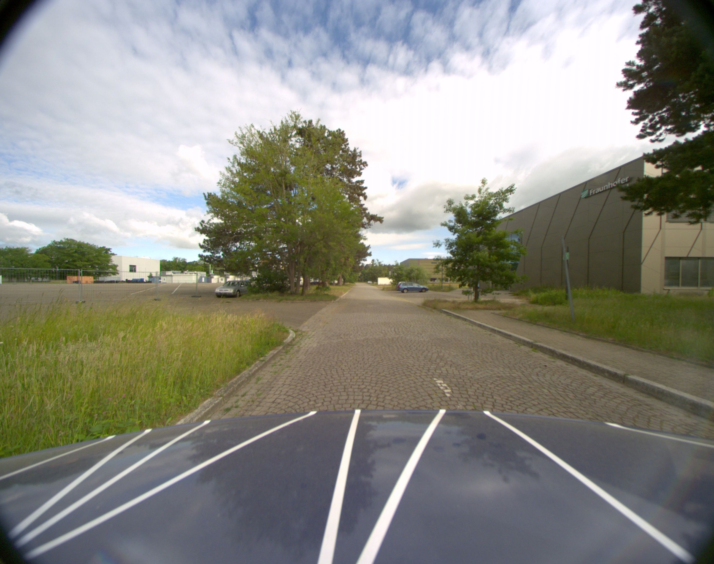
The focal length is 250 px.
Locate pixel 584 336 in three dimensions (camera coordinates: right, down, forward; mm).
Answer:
(6117, 1407, 6778)

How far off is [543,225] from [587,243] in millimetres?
5669

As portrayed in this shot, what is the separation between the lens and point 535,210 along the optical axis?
27635 millimetres

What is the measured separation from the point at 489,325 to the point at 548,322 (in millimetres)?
1822

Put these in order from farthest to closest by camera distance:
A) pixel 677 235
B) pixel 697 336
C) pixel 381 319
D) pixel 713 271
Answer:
pixel 713 271 > pixel 677 235 > pixel 381 319 > pixel 697 336

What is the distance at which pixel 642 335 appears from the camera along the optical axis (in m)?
6.04

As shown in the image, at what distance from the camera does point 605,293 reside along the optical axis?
16885 millimetres

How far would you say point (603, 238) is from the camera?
2006 cm

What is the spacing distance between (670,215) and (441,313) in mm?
8613

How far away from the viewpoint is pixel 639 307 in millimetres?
13153

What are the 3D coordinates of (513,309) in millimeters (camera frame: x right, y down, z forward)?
(7935, 1255, 12875)

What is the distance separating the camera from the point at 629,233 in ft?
59.2

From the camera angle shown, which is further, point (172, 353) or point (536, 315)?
point (536, 315)

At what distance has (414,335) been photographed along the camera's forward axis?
7648 millimetres

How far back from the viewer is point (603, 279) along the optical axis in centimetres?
1986

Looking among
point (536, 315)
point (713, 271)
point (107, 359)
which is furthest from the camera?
point (713, 271)

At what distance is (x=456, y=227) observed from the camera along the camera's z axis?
16.2 meters

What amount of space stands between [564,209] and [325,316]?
25.7 metres

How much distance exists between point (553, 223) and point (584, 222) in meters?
3.57

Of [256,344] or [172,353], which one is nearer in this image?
[172,353]

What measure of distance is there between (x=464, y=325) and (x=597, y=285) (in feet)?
60.8

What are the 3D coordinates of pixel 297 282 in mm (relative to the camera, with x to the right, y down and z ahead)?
(-5253, -226, 21679)

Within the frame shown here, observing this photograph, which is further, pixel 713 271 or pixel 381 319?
pixel 713 271
